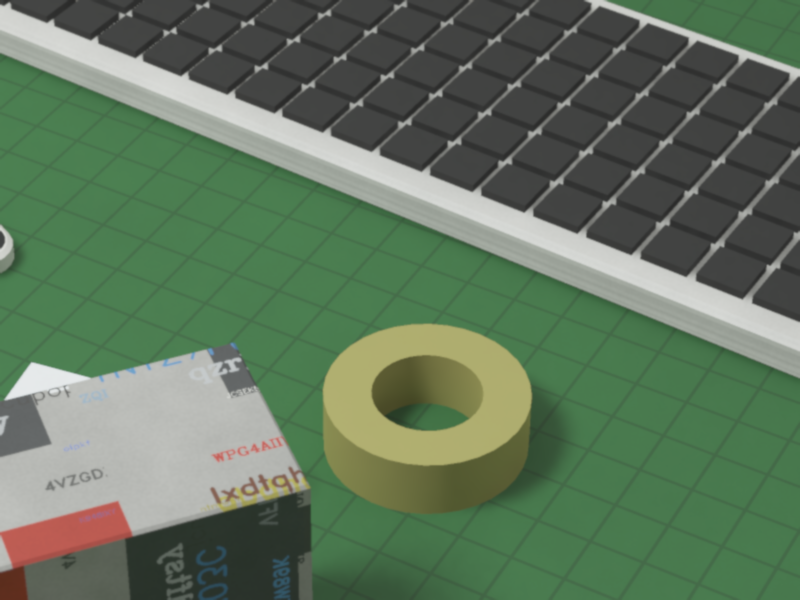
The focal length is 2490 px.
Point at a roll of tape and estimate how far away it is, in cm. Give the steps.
Position in the image: (426, 457)
Opposite edges: (323, 419), (529, 419)
Apparent size = 529 - 323 = 206 px
Actual size: about 5.8 cm
Depth = focal length * actual size / apparent size = 2490 * 5.8 / 206 = 70.1 cm
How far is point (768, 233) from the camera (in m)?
0.769
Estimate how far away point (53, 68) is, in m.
0.853
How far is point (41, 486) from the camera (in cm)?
58.2
